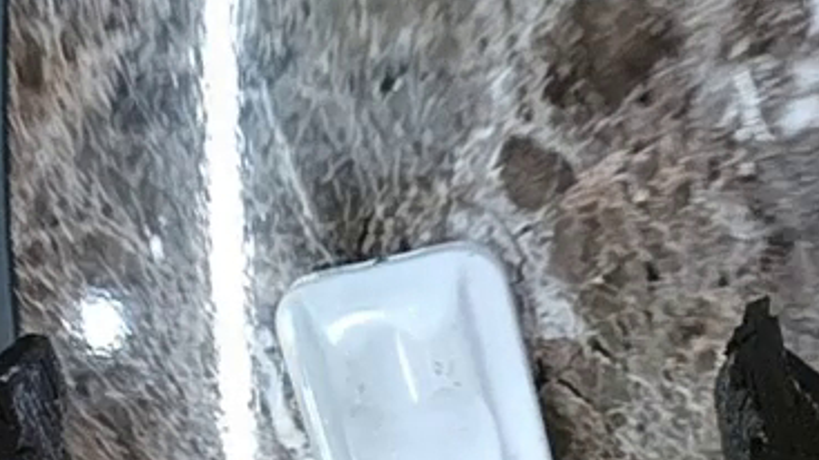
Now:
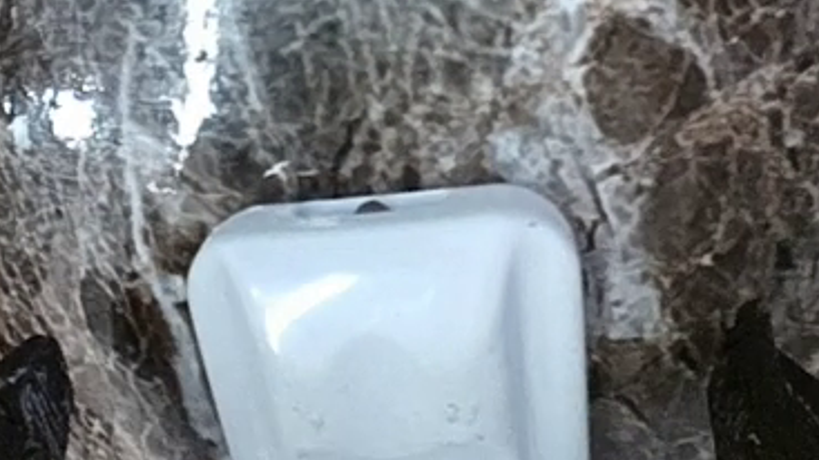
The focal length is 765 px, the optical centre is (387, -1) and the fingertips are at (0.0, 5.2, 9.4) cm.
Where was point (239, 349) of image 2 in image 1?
[309, 350]
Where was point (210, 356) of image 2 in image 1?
[292, 360]
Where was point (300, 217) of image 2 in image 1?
[340, 273]
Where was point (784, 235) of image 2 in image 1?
[647, 258]
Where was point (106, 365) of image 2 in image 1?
[217, 402]
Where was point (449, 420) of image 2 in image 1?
[438, 373]
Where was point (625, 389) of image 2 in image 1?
[563, 375]
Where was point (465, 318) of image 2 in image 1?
[439, 310]
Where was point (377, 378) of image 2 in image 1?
[393, 354]
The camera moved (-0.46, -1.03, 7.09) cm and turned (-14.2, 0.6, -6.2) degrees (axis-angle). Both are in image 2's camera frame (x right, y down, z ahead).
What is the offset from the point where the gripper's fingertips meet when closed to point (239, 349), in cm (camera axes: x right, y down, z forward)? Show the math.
Match in image 1: (309, 350)
Lens distortion: large, but it has little effect on this depth
With the camera's turn undone = (309, 350) rotated by (14.2, -0.6, 6.2) degrees = (282, 131)
Disparity in y = 131 - 349 = -218 px
Pixels from centre = 131 - (-1) = 132 px
Depth = (focal length * move down - pixels from centre * move ahead) / disparity = (765 * (-1.03) - 132 * 7.09) / (-218) = (-787.95 - 935.88) / (-218) = -1723.83 / (-218) = 7.9 cm
Right of the camera: about -1.7 cm
Down from the camera: about 3.9 cm
Offset = (right, down, depth) - fingertips = (-1.7, 3.9, 7.9) - (0.0, 5.2, 9.4) = (-1.7, -1.3, -1.5) cm
Would the fingertips close on that exact spot? maybe
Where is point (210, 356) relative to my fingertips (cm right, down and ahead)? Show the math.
Match in image 1: (292, 360)
Lens distortion: large, but it has little effect on this depth
With the camera's turn undone = (292, 360) rotated by (14.2, -0.6, 6.2) degrees = (266, 138)
Disparity in y = 138 - 356 = -218 px
Pixels from centre = 138 - (-1) = 139 px
Depth = (focal length * move down - pixels from centre * move ahead) / disparity = (765 * (-1.03) - 139 * 7.09) / (-218) = (-787.95 - 985.51) / (-218) = -1773.46 / (-218) = 8.1 cm
Right of the camera: about -2.1 cm
Down from the camera: about 4.2 cm
Offset = (right, down, depth) - fingertips = (-2.1, 4.2, 8.1) - (0.0, 5.2, 9.4) = (-2.1, -1.0, -1.3) cm
Would the fingertips close on that exact spot? maybe
